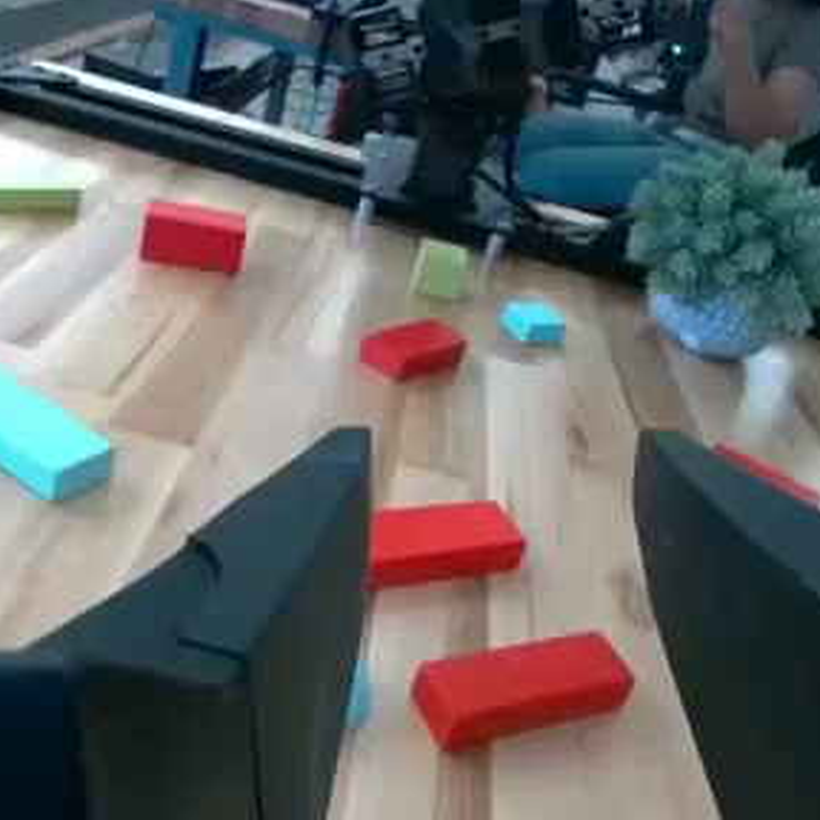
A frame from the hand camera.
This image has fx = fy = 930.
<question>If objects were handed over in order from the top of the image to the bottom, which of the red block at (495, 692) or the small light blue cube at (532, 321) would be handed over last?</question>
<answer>the red block</answer>
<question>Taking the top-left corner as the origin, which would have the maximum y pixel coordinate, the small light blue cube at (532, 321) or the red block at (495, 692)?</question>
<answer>the red block</answer>
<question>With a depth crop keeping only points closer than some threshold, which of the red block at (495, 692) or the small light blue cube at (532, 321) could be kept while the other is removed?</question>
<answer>the red block</answer>
